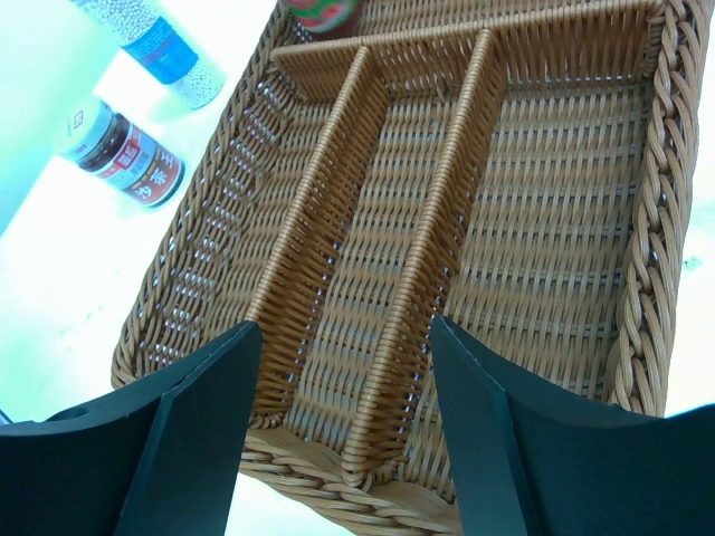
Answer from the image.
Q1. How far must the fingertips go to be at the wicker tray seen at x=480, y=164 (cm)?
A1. 16.3 cm

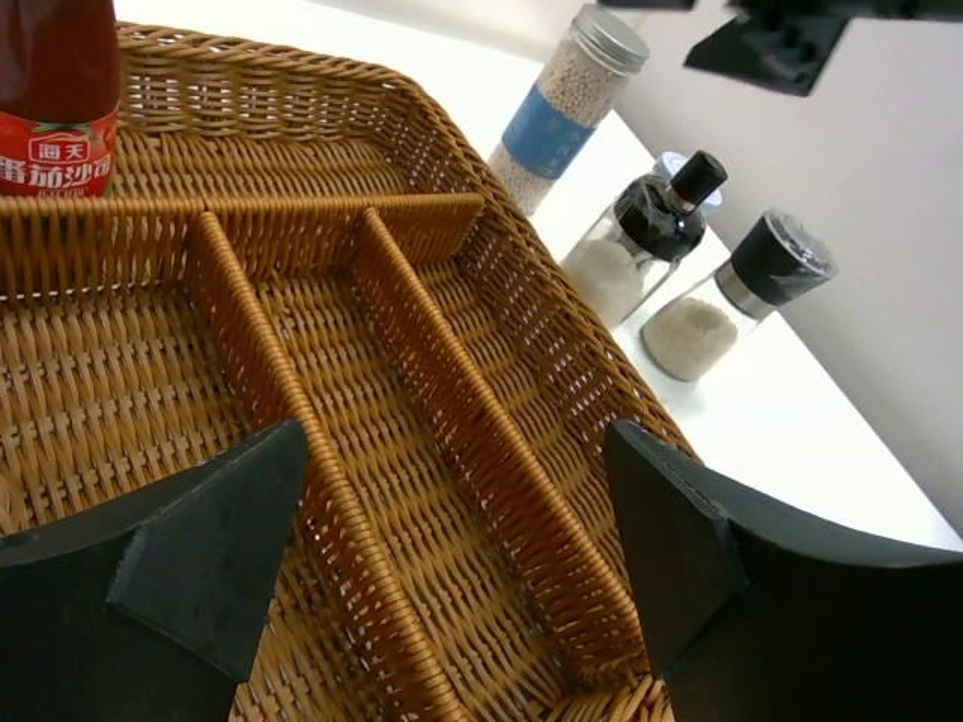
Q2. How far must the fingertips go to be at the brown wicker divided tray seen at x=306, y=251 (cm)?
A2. 19.4 cm

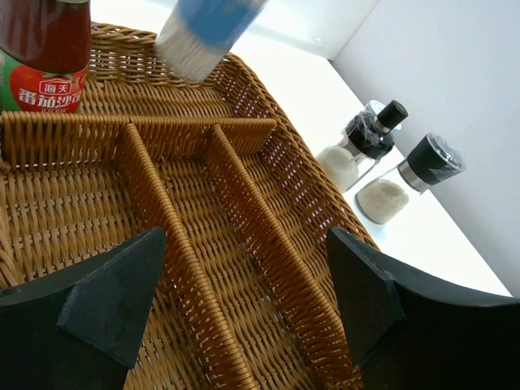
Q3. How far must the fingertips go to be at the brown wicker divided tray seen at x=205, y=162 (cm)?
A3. 19.0 cm

